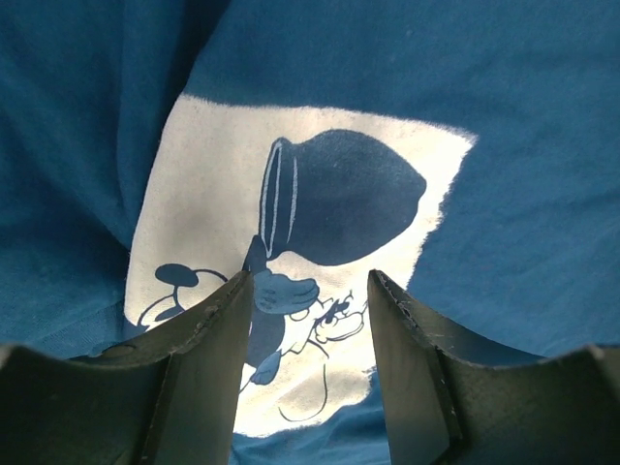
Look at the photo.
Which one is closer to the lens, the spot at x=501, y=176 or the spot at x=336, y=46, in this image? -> the spot at x=336, y=46
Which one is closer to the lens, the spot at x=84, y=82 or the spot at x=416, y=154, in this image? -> the spot at x=84, y=82
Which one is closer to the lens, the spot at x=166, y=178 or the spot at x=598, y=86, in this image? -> the spot at x=166, y=178
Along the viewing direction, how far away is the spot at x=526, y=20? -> 5.7 inches
